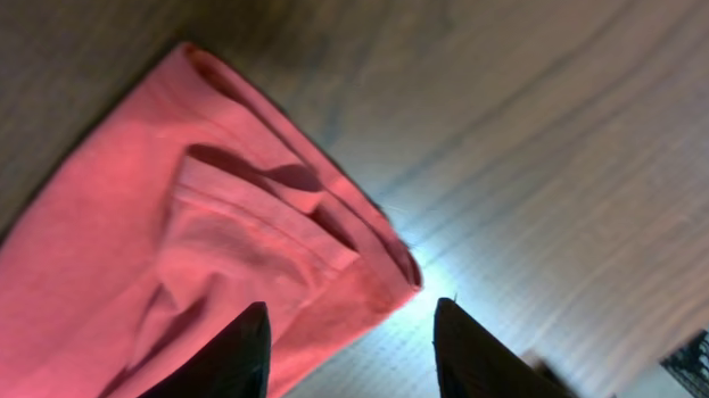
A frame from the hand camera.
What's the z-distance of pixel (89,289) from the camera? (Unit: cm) 18.2 centimeters
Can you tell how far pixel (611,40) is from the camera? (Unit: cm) 17.9 centimeters
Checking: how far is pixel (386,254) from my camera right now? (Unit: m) 0.199 meters
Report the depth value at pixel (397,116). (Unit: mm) 176 millimeters
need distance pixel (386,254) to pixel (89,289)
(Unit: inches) 6.0 inches
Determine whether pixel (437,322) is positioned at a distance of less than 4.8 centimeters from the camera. no
